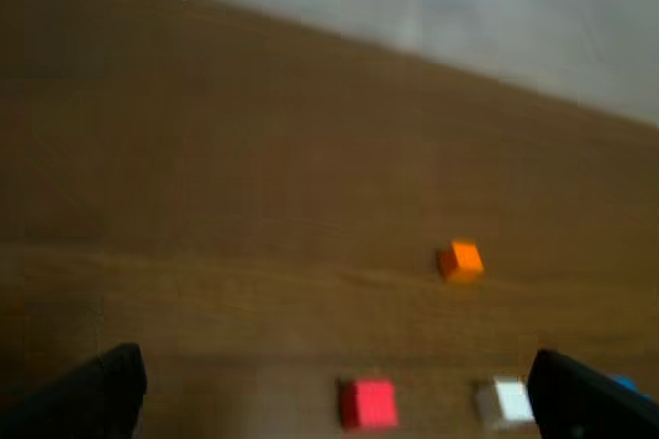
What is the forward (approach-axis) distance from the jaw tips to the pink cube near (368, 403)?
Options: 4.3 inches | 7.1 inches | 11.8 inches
4.3 inches
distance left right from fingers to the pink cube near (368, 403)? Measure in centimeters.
right 1.6 centimeters
